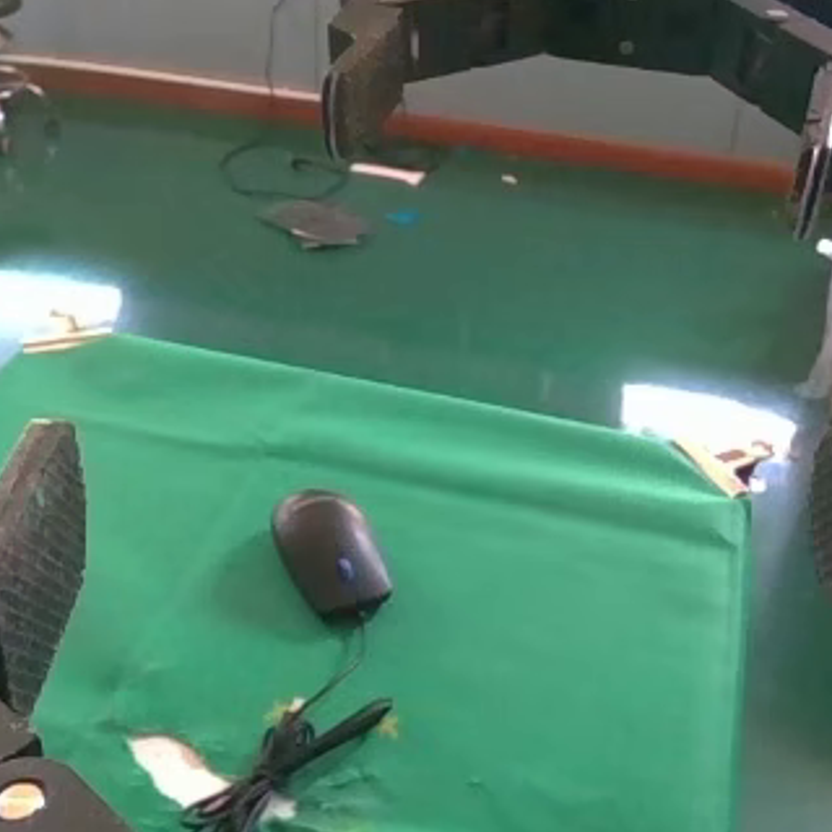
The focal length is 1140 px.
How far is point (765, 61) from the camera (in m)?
0.310
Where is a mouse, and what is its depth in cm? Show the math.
Pixel: (331, 552)
Opposite edges: (304, 491), (360, 623)
Apparent span = √((360 - 304)² + (623 - 491)²) = 143 px
True span ≈ 9.5 cm
Distance from the camera = focal length × true span / apparent span = 1140 × 9.5 / 143 = 75.7 cm
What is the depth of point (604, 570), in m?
0.754
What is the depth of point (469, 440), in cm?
87.0
